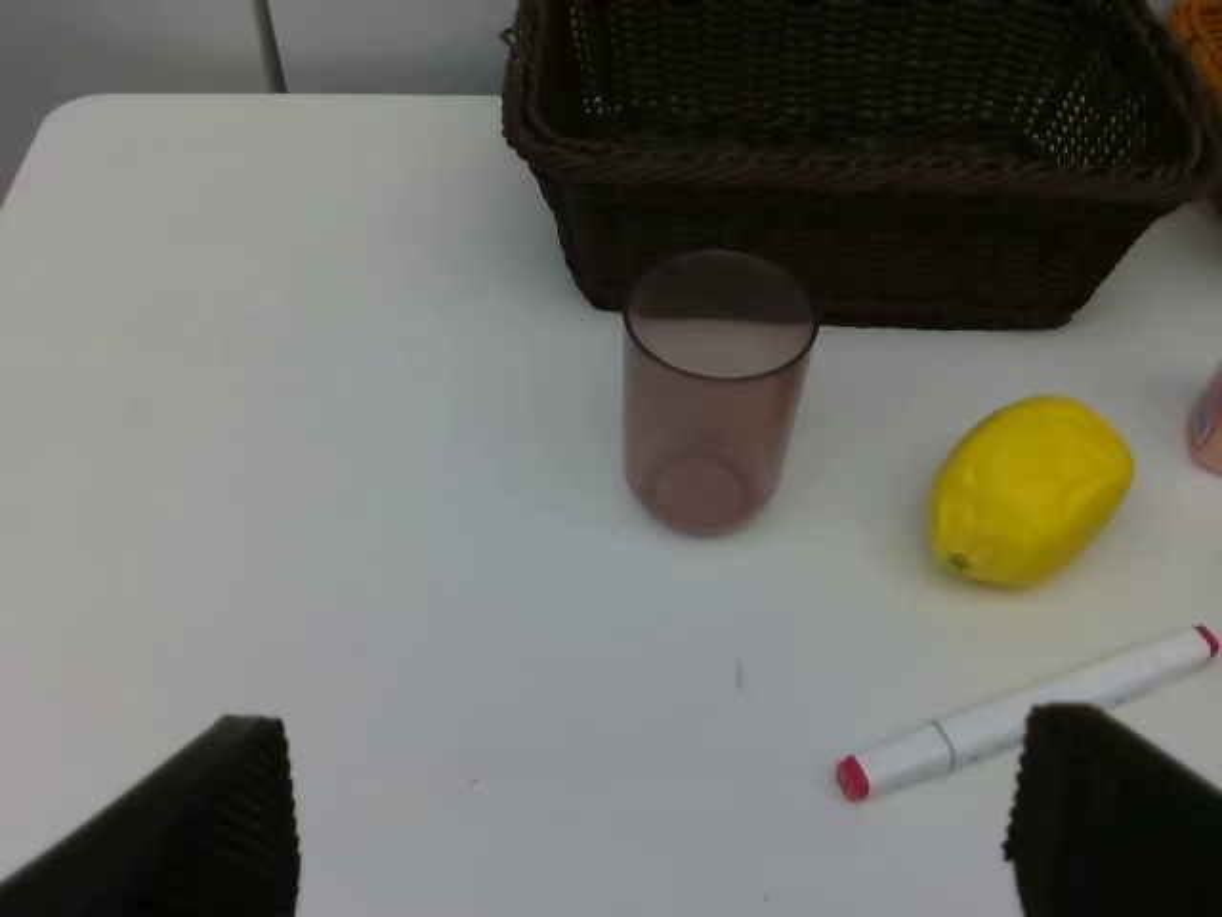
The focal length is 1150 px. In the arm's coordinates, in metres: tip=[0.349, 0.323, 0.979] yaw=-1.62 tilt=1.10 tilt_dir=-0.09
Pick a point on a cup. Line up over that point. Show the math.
Cup: at (713, 392)
Spot straight below the gripper: below the picture
Gap right in the picture ≈ 0.041 m
Gap up in the picture ≈ 0.207 m
Picture right, in the arm's axes = (cos(yaw), sin(yaw)) = (cos(-1.62), sin(-1.62)) = (-0.049, -0.999)
Picture up, in the arm's axes = (-sin(yaw), cos(yaw)) = (0.999, -0.049)
Move = gap right × picture right + gap up × picture up = 0.041 × (-0.049, -0.999) + 0.207 × (0.999, -0.049) = (0.205, -0.051) m
Target = tip + move = (0.349, 0.323) + (0.205, -0.051) = (0.554, 0.272) m
Length of the move = √(0.205² + (-0.051)²) = 0.211 m
Lined up to begin with (within 0.02 m)? 0.211 ≥ 0.02, so no
